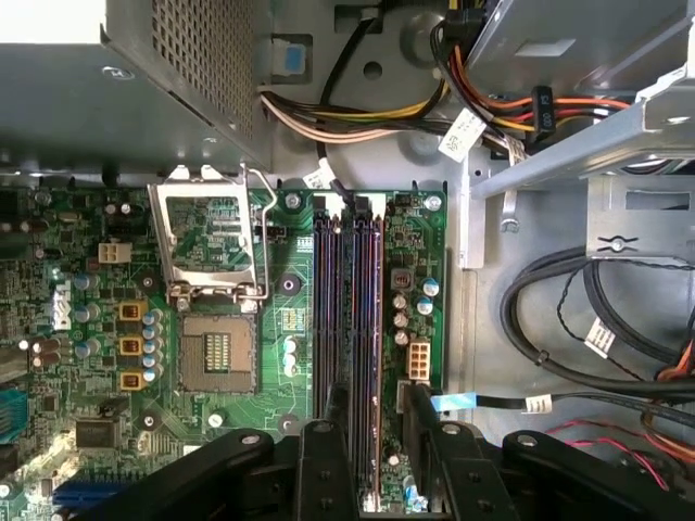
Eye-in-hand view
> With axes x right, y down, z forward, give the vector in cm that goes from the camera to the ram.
(1.3, 1.5, 21.3)
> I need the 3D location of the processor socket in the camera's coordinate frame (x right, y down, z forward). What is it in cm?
(-6.8, 4.6, 22.6)
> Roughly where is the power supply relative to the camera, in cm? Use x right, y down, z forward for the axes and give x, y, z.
(-4.4, -4.5, 10.3)
